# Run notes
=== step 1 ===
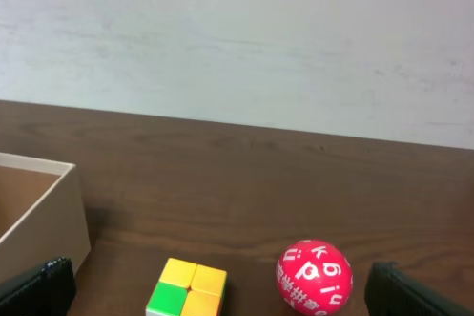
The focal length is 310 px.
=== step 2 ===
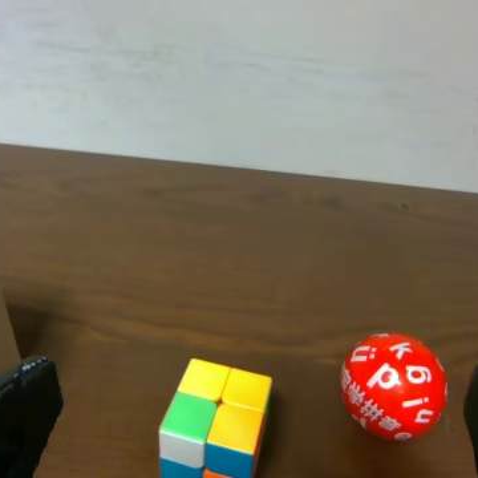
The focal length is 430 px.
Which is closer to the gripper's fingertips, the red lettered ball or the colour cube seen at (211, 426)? The colour cube
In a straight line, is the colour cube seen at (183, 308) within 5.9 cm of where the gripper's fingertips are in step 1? No
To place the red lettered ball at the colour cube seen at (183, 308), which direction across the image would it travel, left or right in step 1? Left
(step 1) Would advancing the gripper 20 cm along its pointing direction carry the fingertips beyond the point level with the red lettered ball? Yes
